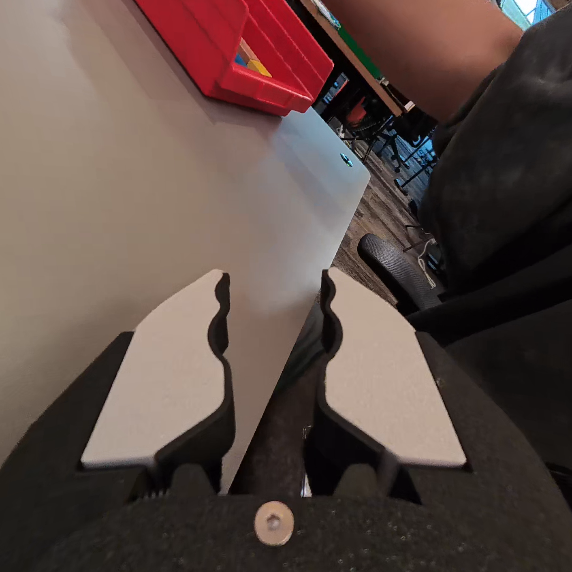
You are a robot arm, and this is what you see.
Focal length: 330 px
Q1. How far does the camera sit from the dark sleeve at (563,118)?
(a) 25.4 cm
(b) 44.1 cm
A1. a

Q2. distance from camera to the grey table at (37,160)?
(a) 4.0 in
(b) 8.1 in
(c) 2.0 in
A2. b

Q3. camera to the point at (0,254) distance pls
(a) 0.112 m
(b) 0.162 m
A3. b

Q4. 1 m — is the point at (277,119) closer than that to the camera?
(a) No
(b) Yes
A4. b

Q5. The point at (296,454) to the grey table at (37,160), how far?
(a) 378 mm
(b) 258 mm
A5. b

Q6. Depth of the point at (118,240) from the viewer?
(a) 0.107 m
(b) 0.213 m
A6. b

